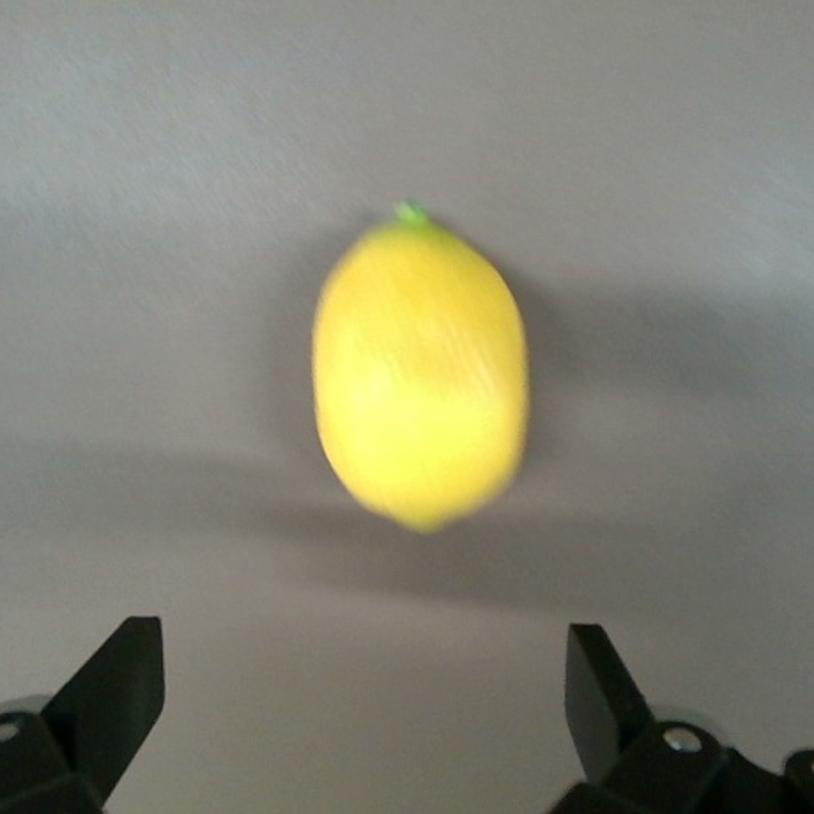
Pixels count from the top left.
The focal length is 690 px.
Prompt: Is the lemon at [420, 376] on the gripper's line, within 1 in? Return a boolean.
Response: False

Prompt: Would the gripper still be short of the lemon at [420, 376] after advancing 1 in in the direction it points? Return a boolean.
Response: False

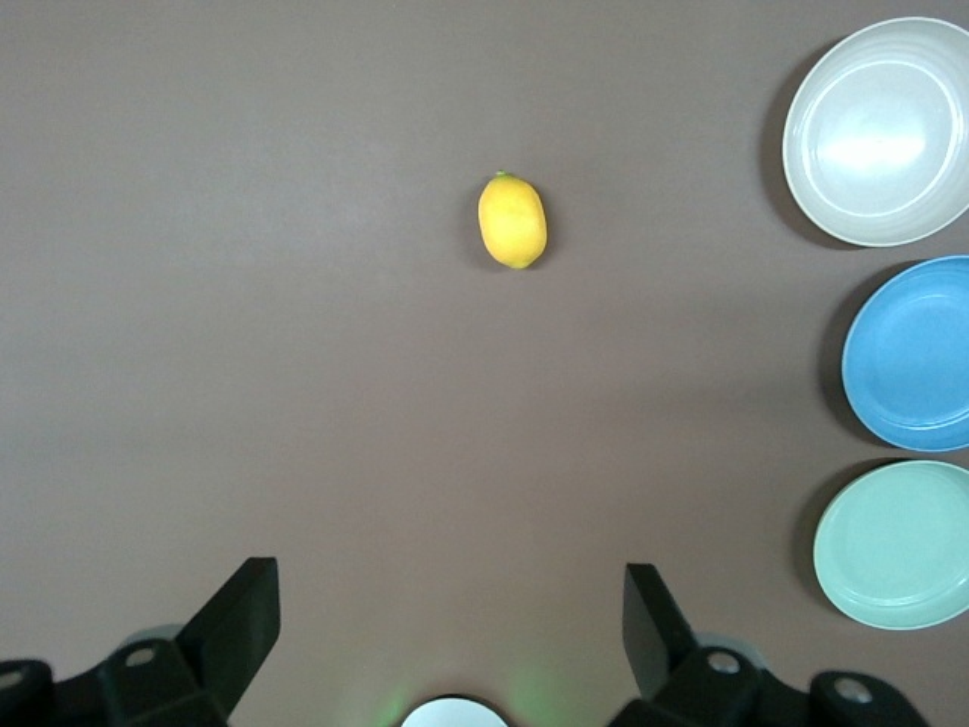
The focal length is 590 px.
Prompt: Would the gripper still be short of the lemon after advancing 9 in in the direction it points? Return a boolean.
Response: True

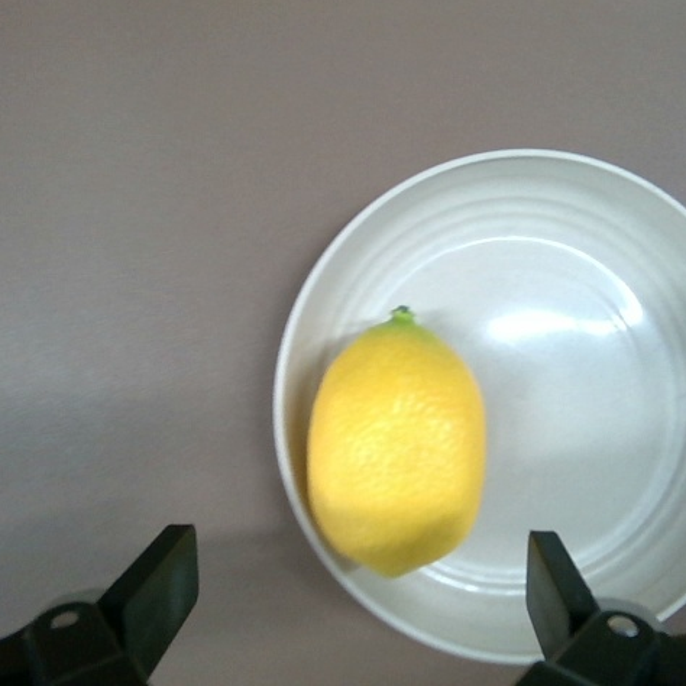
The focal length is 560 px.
Prompt: Would the gripper still be short of the plate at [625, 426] after advancing 7 in in the direction it points? Return a boolean.
Response: False

